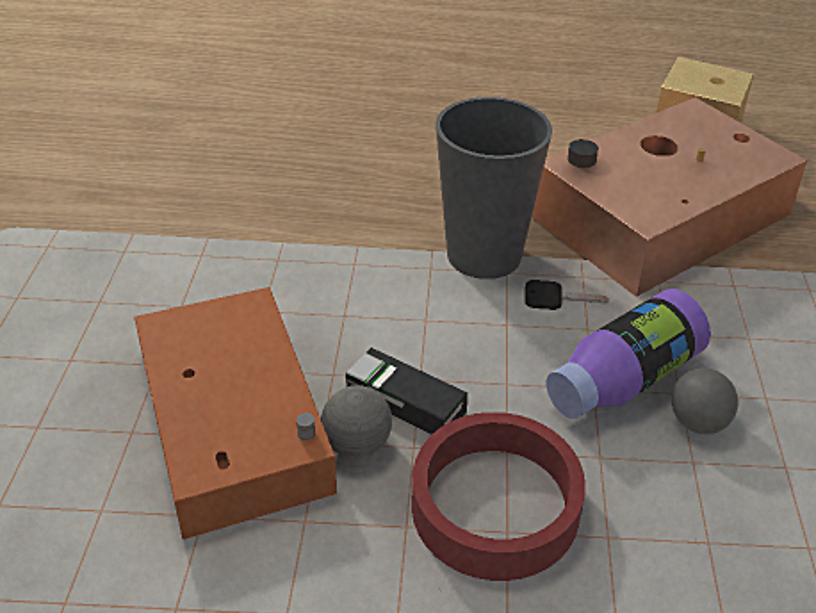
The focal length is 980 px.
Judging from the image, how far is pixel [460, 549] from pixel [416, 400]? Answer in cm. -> About 10.3 centimeters.
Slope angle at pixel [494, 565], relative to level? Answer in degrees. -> About 90 deg.
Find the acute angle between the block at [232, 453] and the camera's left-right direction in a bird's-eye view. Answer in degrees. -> About 70 deg.
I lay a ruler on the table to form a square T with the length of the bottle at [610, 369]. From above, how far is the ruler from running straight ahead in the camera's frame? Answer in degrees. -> About 37 deg.
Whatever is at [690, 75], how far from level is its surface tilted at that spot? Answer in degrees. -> About 0 deg.
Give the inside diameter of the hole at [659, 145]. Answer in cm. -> About 2.9 centimeters.
